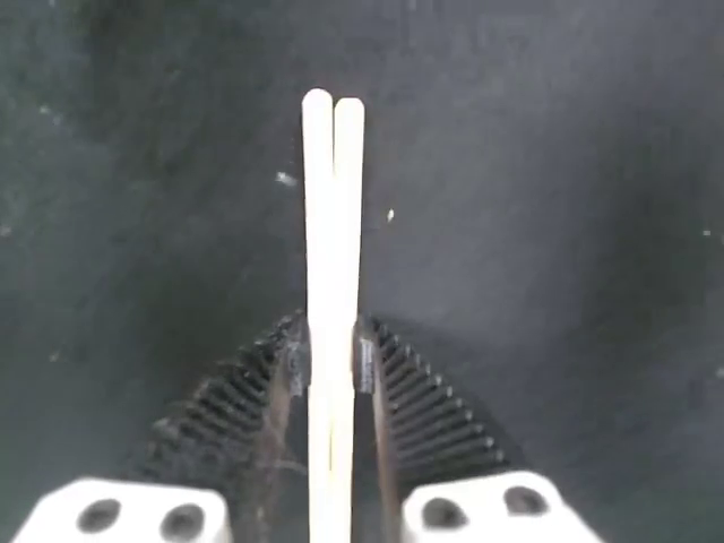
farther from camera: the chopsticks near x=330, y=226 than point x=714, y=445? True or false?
False.

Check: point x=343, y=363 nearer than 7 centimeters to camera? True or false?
False.

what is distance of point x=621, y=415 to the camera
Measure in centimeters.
13.5 centimeters.

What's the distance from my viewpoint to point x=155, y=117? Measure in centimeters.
10.4 centimeters.

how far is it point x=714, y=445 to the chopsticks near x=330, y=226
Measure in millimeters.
120 millimeters.

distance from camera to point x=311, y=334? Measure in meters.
0.121 meters.

